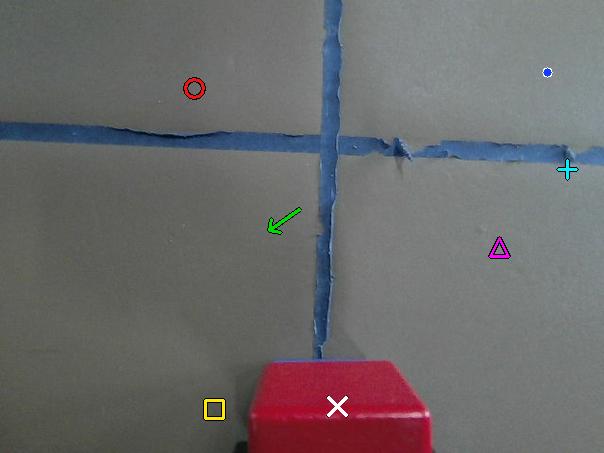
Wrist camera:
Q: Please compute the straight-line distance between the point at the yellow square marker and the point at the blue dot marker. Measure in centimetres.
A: ~24.9 cm
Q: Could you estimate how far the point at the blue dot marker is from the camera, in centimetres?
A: ~23.4 cm
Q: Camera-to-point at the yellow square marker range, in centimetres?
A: ~22.4 cm
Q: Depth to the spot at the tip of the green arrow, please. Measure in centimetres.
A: ~22.9 cm
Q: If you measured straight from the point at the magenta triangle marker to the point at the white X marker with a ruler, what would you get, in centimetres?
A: ~13.0 cm
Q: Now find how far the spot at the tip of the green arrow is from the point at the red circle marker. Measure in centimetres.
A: ~8.5 cm
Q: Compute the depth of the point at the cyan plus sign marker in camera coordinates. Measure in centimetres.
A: ~23.1 cm
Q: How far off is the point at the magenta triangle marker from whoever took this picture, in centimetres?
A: ~22.9 cm
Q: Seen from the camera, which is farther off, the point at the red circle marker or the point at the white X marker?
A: the point at the red circle marker
